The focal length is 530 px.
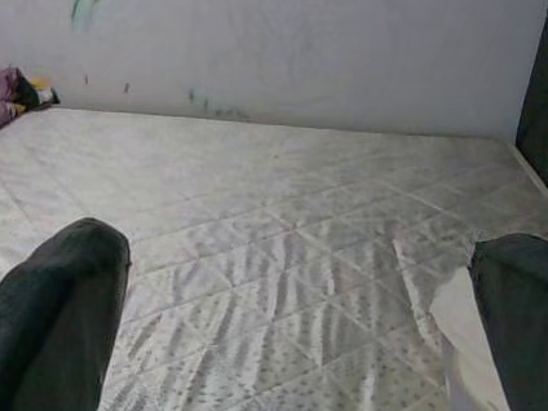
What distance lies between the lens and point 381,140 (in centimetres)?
131.7

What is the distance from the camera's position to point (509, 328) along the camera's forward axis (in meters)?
0.09

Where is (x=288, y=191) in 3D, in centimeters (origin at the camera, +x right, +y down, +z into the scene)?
(3.0, -2.6, 104.6)

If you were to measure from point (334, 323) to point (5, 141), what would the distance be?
3.168 feet

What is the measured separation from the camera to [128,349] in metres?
0.64

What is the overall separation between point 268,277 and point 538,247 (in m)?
0.71

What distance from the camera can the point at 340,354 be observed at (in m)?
0.65

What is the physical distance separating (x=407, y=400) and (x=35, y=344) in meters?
0.59

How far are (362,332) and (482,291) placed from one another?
24.04 inches

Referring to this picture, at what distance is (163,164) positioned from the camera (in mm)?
1152

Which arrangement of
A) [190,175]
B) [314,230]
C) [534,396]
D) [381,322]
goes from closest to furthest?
[534,396] → [381,322] → [314,230] → [190,175]

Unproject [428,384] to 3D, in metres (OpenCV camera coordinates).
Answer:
(0.182, 0.211, 0.613)

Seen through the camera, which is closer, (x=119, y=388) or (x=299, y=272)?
(x=119, y=388)

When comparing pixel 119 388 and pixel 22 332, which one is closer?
pixel 22 332

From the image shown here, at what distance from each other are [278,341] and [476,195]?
0.59 meters

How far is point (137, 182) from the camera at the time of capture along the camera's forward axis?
1068 millimetres

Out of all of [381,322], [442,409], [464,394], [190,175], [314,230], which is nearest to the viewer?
[464,394]

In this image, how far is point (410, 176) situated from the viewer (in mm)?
1131

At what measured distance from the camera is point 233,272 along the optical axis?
0.80 meters

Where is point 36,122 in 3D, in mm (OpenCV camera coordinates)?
(-625, -219, 1375)

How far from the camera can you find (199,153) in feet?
4.00

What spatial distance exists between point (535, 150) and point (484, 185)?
171 millimetres

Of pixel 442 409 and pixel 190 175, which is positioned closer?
pixel 442 409
